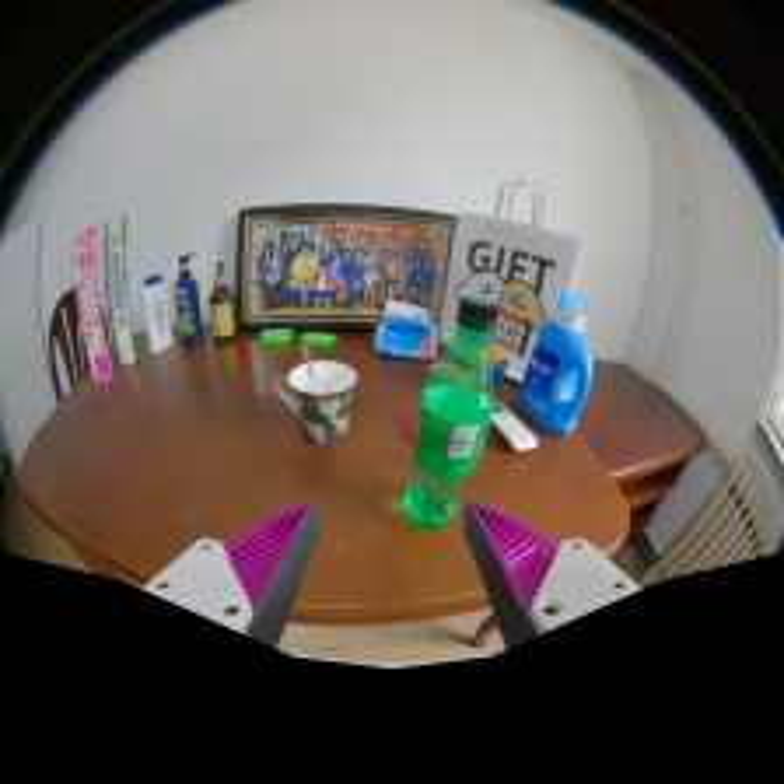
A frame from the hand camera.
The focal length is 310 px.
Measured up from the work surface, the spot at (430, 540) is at 0 inches.
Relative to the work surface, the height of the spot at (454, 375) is 8 inches.
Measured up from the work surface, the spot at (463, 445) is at 5 inches.
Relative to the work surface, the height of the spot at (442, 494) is 3 inches.
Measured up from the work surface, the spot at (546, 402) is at 2 inches.
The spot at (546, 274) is 10 inches above the work surface.
